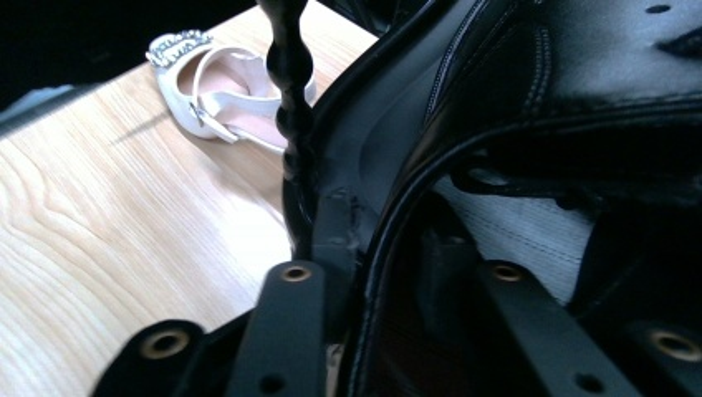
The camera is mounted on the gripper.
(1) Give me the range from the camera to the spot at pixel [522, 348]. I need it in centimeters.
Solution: 5 centimeters.
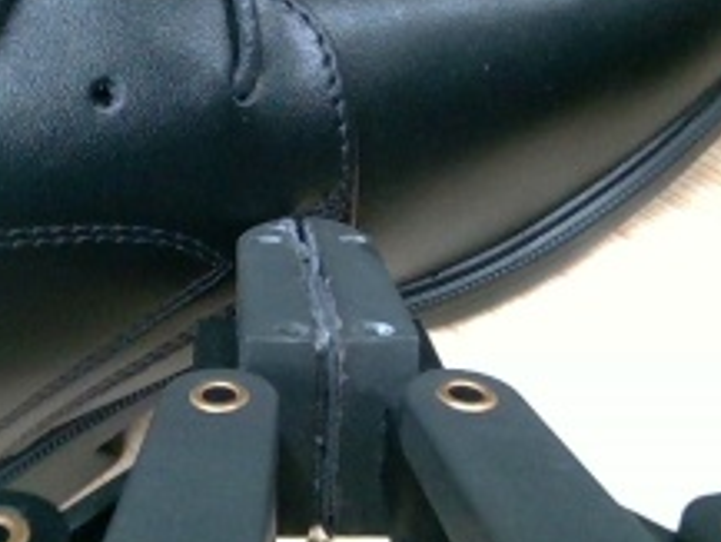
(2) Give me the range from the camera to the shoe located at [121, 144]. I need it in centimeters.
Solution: 9 centimeters.
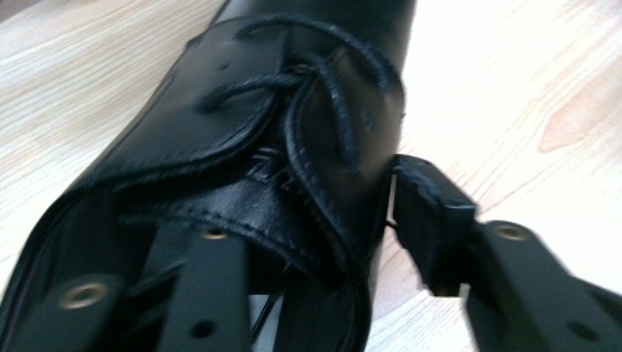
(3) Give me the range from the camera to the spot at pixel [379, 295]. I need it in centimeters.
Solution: 16 centimeters.
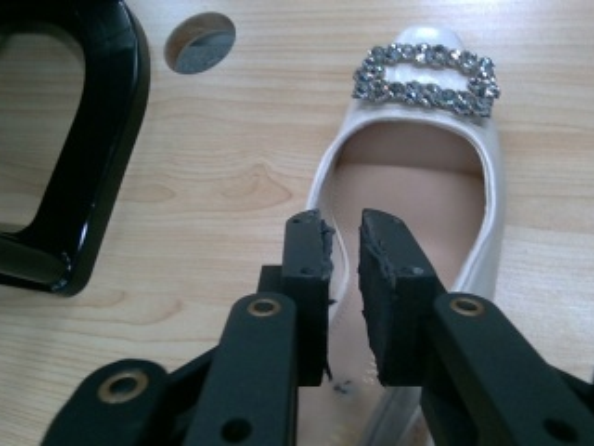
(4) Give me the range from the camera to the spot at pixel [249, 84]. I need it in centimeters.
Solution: 24 centimeters.
